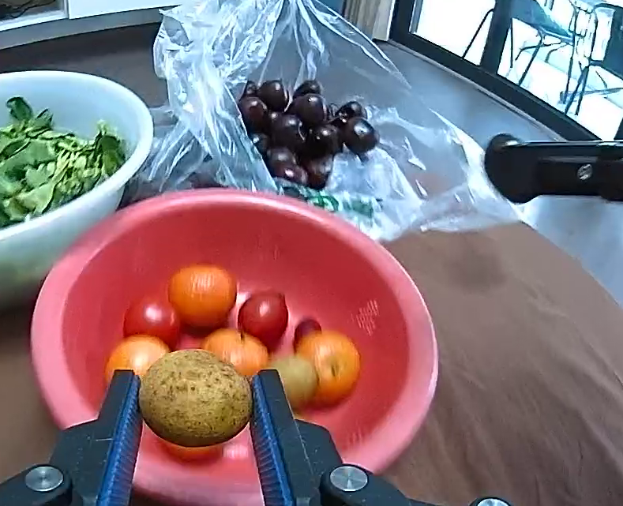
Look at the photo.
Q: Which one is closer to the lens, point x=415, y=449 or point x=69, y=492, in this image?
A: point x=69, y=492
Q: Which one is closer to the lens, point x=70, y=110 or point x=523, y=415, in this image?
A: point x=523, y=415
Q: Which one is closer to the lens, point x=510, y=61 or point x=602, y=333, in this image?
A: point x=602, y=333
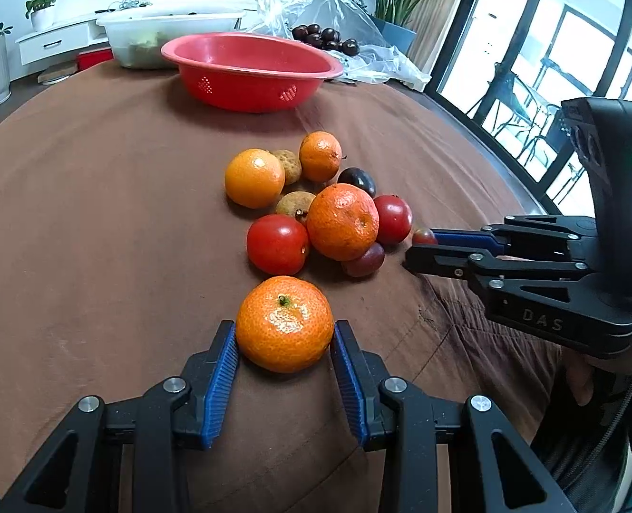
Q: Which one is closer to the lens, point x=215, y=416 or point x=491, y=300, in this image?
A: point x=215, y=416
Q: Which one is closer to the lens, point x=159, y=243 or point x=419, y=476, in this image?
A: point x=419, y=476
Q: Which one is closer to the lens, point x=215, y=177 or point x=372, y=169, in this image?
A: point x=215, y=177
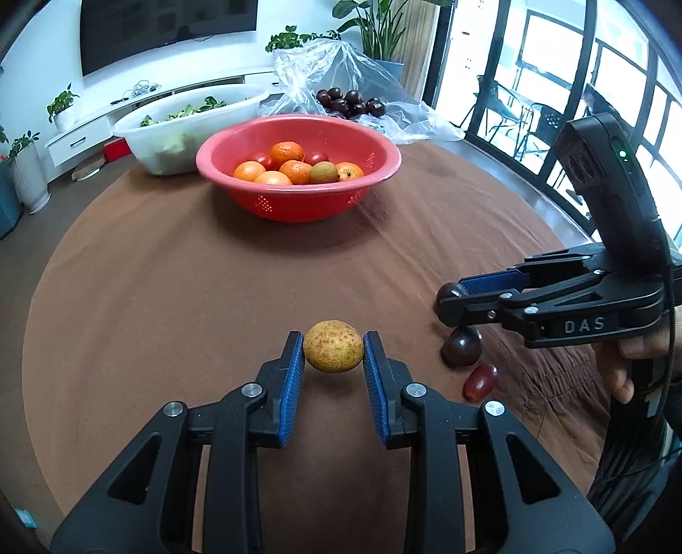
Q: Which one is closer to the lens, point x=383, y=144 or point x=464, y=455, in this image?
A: point x=464, y=455
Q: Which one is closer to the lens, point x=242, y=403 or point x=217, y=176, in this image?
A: point x=242, y=403
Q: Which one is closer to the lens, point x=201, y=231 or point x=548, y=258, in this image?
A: point x=548, y=258
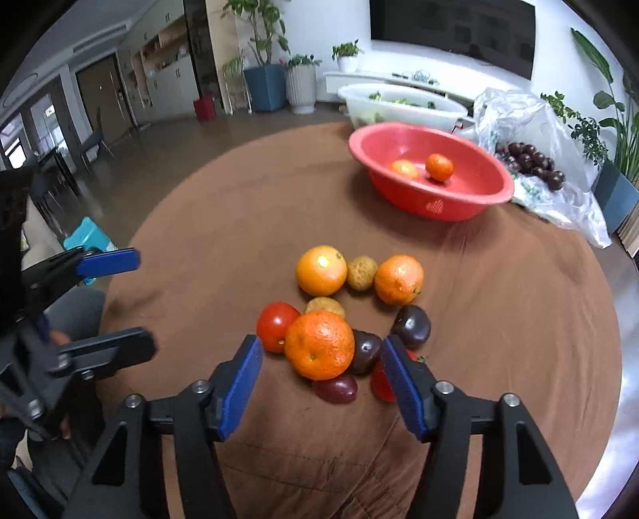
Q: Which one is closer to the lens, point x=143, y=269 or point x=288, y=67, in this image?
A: point x=143, y=269
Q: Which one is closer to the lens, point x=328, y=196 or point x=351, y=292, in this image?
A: point x=351, y=292
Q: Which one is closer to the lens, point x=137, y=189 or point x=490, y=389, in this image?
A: point x=490, y=389
